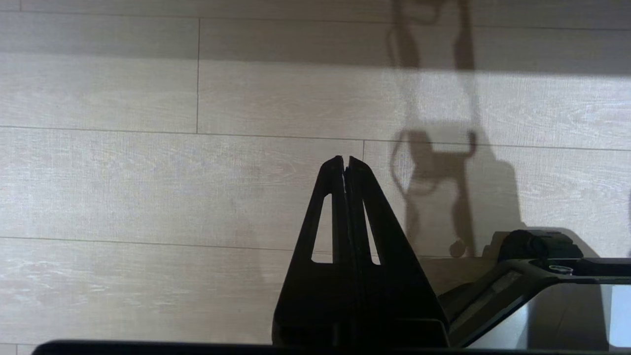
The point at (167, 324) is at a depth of 575 millimetres.
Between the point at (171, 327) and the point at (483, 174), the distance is 614 millimetres.
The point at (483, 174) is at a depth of 543 millimetres.
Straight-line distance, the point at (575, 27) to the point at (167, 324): 863 millimetres.
